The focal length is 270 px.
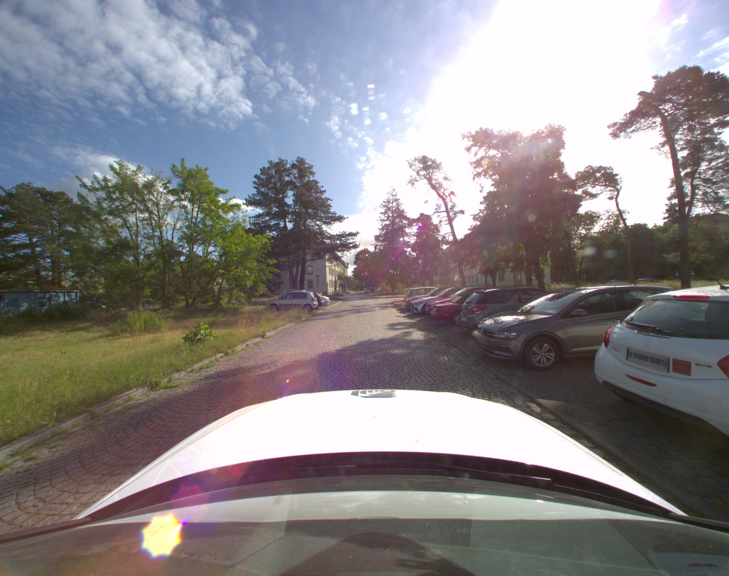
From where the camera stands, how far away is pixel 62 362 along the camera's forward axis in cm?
605

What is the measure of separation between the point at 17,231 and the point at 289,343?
55.1 metres

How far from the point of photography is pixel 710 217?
40.7 metres

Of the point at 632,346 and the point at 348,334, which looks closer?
the point at 632,346

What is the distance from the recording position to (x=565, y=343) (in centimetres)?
492

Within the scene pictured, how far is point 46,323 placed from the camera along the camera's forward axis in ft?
44.4

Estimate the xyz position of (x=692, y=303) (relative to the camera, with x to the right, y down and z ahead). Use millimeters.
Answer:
(3218, 172, 2718)

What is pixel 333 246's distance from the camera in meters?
36.5

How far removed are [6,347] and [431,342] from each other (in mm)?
12789

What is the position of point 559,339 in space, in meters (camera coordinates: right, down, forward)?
(3.44, 0.94, 4.93)

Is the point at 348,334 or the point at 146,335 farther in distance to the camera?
the point at 146,335

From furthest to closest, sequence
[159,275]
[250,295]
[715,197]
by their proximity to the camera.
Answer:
[715,197] → [159,275] → [250,295]

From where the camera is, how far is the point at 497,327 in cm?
528

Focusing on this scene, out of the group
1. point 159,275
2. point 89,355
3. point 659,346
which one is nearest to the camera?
point 659,346

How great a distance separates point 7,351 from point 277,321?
7.60 meters

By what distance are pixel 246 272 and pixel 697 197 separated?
6120 cm

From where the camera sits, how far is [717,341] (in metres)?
2.38

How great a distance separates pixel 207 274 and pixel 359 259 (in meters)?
60.3

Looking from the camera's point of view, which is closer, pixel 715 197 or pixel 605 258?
pixel 715 197

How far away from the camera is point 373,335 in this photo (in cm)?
875

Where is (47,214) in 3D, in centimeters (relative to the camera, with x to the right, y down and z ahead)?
(-4834, -1072, 4099)

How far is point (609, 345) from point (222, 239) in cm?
1814

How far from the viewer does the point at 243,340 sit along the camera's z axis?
27.7 ft
